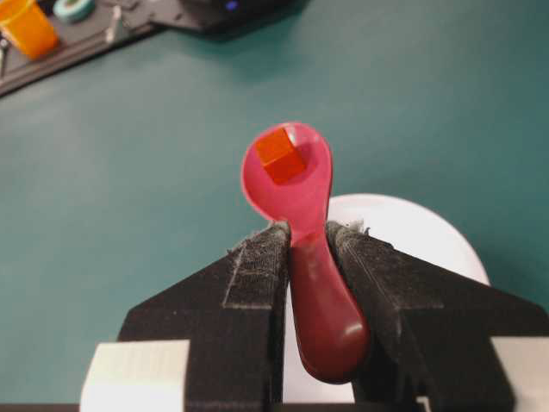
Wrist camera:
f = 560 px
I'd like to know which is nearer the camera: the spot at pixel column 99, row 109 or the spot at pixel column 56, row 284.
the spot at pixel column 56, row 284
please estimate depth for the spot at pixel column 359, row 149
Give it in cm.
~46.2 centimeters
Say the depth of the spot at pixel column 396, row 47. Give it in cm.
~51.7 centimeters
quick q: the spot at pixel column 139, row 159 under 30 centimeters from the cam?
no
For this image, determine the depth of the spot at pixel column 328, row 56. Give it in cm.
~53.8 centimeters
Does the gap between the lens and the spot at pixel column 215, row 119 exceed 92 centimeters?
no
